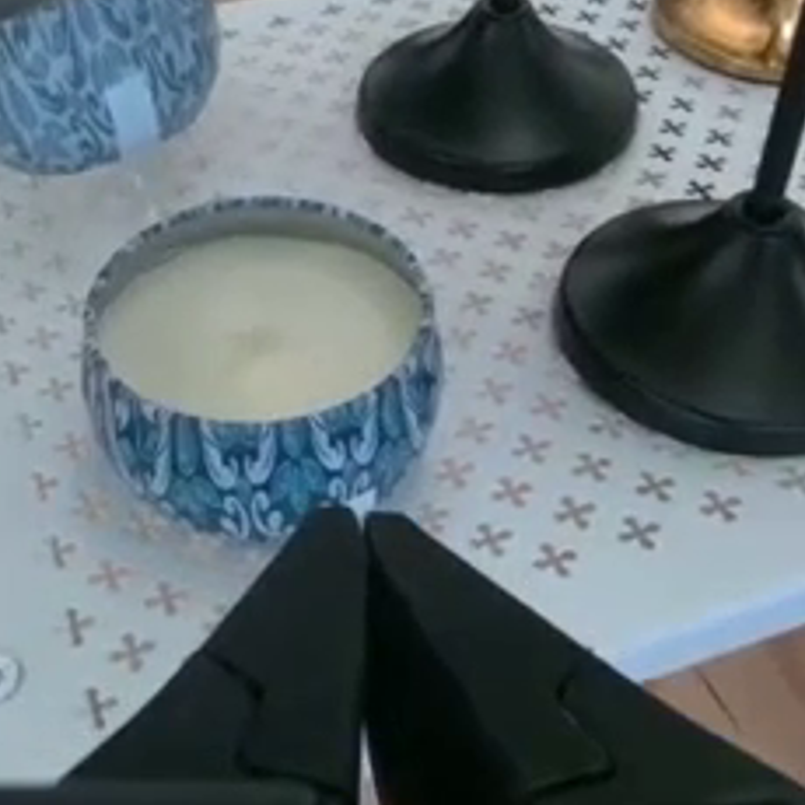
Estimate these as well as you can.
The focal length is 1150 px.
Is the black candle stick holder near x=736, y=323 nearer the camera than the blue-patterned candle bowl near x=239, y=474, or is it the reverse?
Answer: The closer one is the blue-patterned candle bowl.
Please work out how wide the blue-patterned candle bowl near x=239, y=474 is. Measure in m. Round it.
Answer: Best guess: 0.06 m.
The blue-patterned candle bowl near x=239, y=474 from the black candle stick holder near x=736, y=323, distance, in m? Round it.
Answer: Somewhere around 0.10 m.
